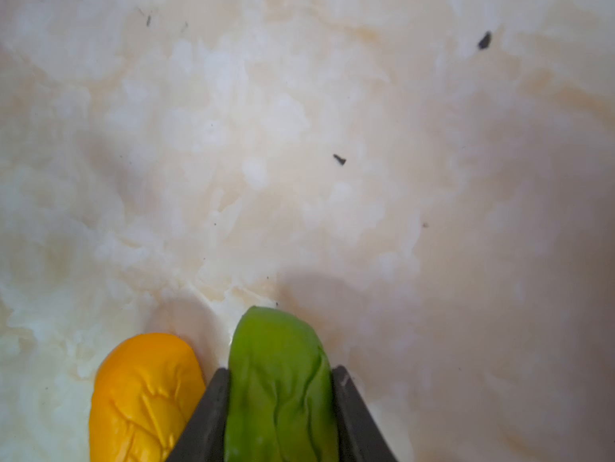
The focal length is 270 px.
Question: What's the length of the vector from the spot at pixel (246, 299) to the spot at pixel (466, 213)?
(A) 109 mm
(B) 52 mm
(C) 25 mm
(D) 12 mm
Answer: (A)

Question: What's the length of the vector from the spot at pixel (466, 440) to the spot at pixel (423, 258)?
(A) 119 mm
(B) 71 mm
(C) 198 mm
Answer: (B)

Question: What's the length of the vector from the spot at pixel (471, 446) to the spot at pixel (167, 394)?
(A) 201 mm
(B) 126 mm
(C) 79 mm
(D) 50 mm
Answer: (B)

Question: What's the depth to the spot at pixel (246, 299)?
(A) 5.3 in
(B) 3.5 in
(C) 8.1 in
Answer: (A)

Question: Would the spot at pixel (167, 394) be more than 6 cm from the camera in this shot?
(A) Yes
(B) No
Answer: (A)

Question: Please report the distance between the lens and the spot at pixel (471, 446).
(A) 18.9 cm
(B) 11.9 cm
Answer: (B)

